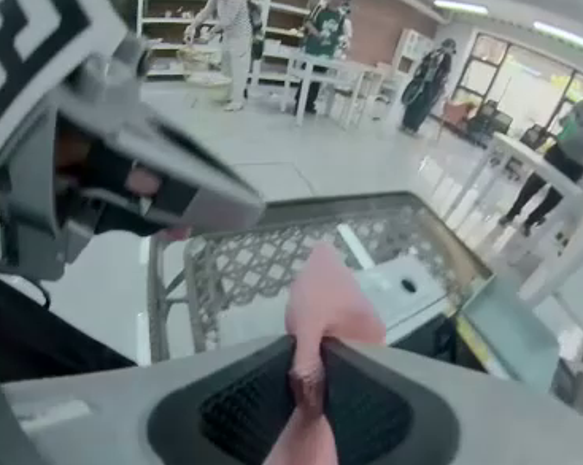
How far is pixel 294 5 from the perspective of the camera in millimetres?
3077

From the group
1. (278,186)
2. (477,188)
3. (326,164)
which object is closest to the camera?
(278,186)

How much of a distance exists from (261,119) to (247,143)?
2.244 feet

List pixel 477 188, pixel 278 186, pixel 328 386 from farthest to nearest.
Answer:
pixel 477 188
pixel 278 186
pixel 328 386

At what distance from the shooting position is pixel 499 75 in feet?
10.595

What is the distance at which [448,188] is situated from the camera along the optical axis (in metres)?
2.264

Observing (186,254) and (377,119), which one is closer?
(186,254)

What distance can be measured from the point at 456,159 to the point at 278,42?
3.504 m

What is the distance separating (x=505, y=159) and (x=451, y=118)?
3311 millimetres

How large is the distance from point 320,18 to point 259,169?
207.5cm

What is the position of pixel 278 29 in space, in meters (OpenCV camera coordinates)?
(-0.282, -3.403, 3.239)

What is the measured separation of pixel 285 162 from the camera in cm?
197.7

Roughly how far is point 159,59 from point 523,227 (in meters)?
5.647

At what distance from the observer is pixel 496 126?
349.4 centimetres

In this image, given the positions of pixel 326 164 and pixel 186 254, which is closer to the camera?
pixel 186 254

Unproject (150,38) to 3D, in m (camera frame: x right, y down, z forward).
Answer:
(-2.285, -2.965, 2.806)

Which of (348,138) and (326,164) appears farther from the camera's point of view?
(348,138)

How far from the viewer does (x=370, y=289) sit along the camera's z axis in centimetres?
25.2

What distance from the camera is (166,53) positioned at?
3.060 metres

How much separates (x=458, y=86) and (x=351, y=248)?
6201 millimetres

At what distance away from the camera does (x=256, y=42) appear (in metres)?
2.460

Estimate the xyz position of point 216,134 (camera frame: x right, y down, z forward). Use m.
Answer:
(-0.738, -0.948, 2.174)

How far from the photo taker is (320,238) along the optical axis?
17.24 inches
